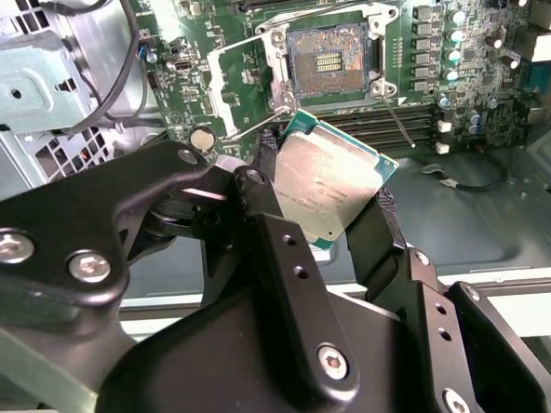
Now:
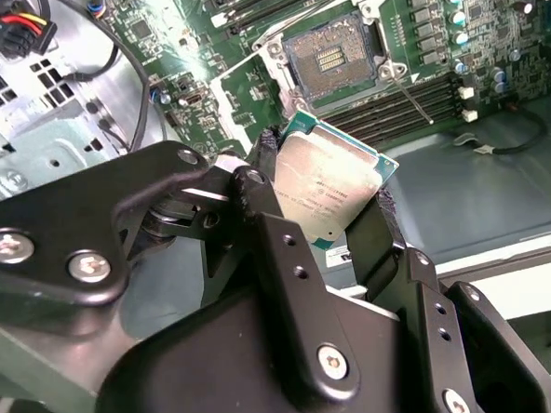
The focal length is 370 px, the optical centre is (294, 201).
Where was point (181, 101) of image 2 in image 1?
[168, 64]
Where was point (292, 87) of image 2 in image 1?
[285, 80]
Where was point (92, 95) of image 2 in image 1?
[69, 32]
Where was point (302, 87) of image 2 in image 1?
[294, 82]
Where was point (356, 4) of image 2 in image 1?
[366, 16]
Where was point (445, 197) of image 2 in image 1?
[407, 219]
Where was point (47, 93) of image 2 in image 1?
[20, 16]
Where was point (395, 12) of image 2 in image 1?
[399, 34]
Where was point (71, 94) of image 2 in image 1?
[46, 24]
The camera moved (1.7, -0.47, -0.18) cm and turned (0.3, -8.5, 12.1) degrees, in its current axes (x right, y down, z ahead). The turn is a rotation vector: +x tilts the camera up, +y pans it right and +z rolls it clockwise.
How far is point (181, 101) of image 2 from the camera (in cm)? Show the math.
Match in image 1: (168, 64)
Lens distortion: small
Corrected for the turn = (168, 64) rotated by (-0.3, 8.5, -12.1) degrees = (202, 95)
Disparity in x = 202 - 181 = 21 px
Pixels from centre = 202 - 294 = -92 px
Depth = (focal length × move right - pixels from centre × move ahead) / disparity = (370 × 1.7 - (-92) × (-0.18)) / 21 = (629 - 16.56) / 21 = 612.44 / 21 = 29.2 cm
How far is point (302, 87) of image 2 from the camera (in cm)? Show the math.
Match in image 1: (294, 82)
Lens distortion: small
Corrected for the turn = (294, 82) rotated by (-0.3, 8.5, -12.1) degrees = (324, 80)
Disparity in x = 324 - 302 = 22 px
Pixels from centre = 324 - 294 = 30 px
Depth = (focal length × move right - pixels from centre × move ahead) / disparity = (370 × 1.7 - 30 × (-0.18)) / 22 = (629 - (-5.4)) / 22 = 634.4 / 22 = 28.8 cm
